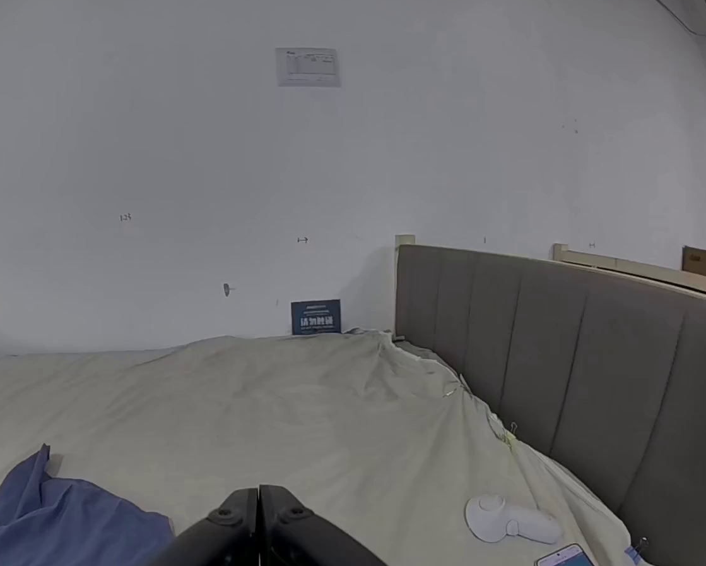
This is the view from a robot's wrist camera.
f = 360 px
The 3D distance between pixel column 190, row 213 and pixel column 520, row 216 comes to 1312 millimeters.
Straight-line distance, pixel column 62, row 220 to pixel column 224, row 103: 707 millimeters.
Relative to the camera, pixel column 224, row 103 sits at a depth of 1093 millimeters.
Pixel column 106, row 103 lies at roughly 966 millimeters from the camera.
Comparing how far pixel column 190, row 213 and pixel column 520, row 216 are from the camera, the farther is pixel column 520, row 216.
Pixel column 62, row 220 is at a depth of 966 millimeters.
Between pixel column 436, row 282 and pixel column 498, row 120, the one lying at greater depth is pixel column 498, row 120.
